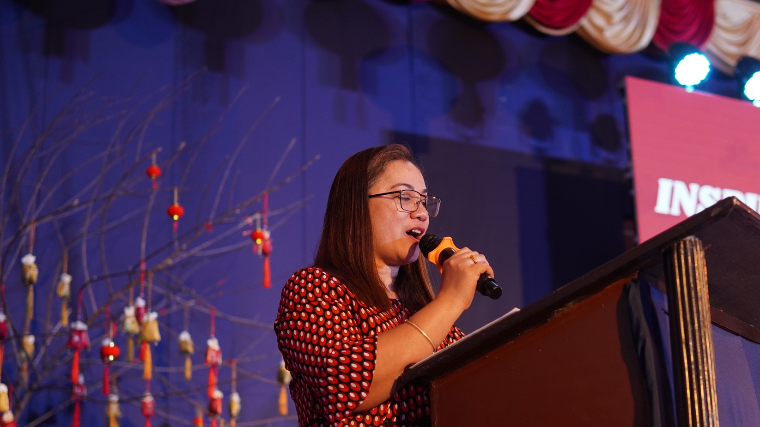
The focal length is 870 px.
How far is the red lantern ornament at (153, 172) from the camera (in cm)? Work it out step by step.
Edge pixels: (156, 150), (156, 189)
Real span ≈ 15.4 cm
Apparent span = 189 - 150 = 39 px
Distance = focal length * real span / apparent span = 870 * 15.4 / 39 = 343.5 cm
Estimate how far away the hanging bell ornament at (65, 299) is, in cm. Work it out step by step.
Edge pixels: (65, 272), (61, 325)
Real span ≈ 19.9 cm
Apparent span = sqrt((65 - 61)^2 + (325 - 272)^2) = 53 px
Distance = focal length * real span / apparent span = 870 * 19.9 / 53 = 326.7 cm
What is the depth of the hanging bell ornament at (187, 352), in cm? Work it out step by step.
Edge pixels: (182, 331), (191, 378)
Real span ≈ 19.0 cm
Apparent span = sqrt((191 - 182)^2 + (378 - 331)^2) = 48 px
Distance = focal length * real span / apparent span = 870 * 19.0 / 48 = 344.4 cm
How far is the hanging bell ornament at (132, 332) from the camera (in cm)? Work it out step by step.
Edge pixels: (127, 305), (134, 360)
Real span ≈ 20.4 cm
Apparent span = sqrt((134 - 127)^2 + (360 - 305)^2) = 55 px
Distance = focal length * real span / apparent span = 870 * 20.4 / 55 = 322.7 cm
